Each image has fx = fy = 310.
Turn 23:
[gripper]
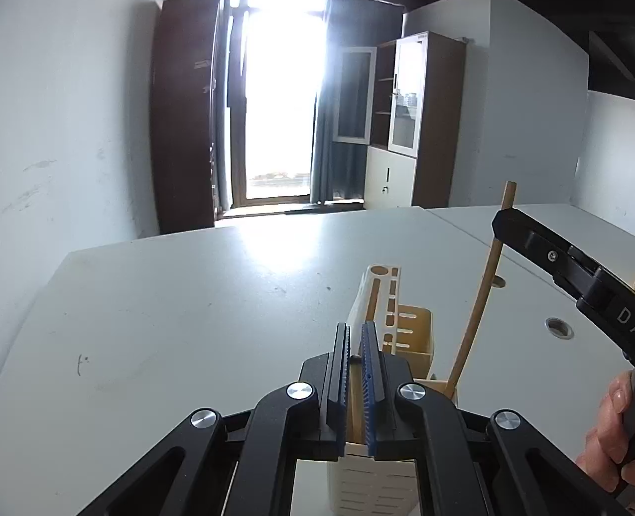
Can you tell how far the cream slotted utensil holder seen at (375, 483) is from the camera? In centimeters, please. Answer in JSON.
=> {"value_cm": 16.9}
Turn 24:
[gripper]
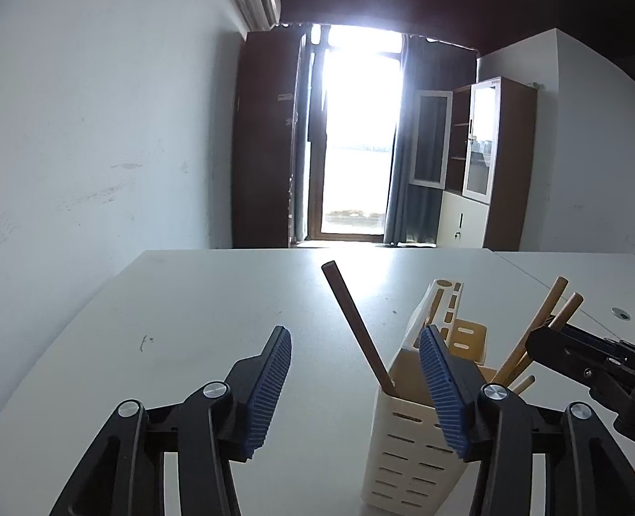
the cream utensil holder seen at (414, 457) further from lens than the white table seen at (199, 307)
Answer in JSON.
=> {"value": false}
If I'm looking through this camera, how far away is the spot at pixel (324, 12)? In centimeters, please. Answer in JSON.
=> {"value_cm": 227.2}
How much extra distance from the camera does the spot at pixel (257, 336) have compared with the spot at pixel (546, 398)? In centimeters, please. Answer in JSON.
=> {"value_cm": 18.2}
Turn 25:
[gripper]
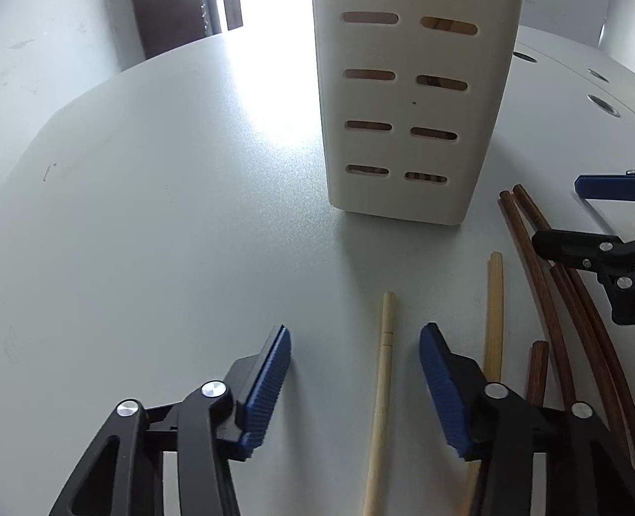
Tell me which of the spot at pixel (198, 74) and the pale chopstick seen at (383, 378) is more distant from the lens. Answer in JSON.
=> {"value": "spot at pixel (198, 74)"}
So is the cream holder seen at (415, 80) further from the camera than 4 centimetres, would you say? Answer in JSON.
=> {"value": true}
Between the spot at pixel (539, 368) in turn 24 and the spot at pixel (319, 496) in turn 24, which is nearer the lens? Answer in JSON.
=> {"value": "spot at pixel (319, 496) in turn 24"}
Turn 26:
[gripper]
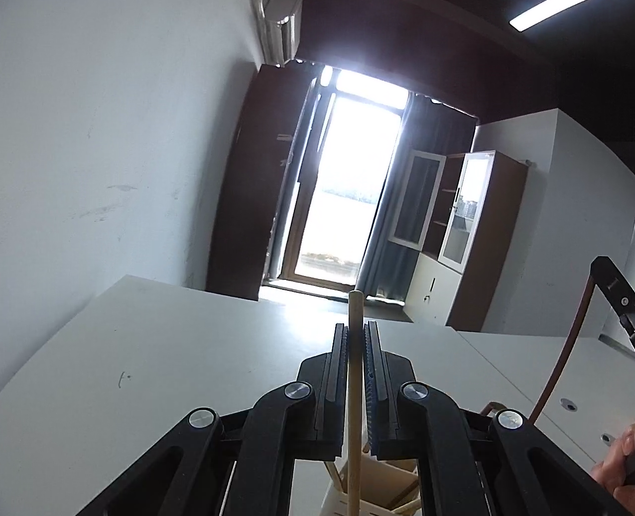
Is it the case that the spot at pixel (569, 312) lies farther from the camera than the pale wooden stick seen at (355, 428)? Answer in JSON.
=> {"value": true}
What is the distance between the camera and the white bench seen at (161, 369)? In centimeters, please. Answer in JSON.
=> {"value_cm": 50.8}
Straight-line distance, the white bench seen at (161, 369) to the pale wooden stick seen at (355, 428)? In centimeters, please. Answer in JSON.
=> {"value_cm": 53.3}
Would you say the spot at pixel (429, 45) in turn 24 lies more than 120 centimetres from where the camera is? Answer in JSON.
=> {"value": true}
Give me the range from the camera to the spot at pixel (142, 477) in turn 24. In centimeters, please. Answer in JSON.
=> {"value_cm": 5.2}
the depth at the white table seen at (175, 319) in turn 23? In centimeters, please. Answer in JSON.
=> {"value_cm": 47.8}
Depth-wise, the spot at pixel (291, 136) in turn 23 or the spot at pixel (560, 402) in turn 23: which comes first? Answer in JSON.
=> {"value": "spot at pixel (560, 402) in turn 23"}
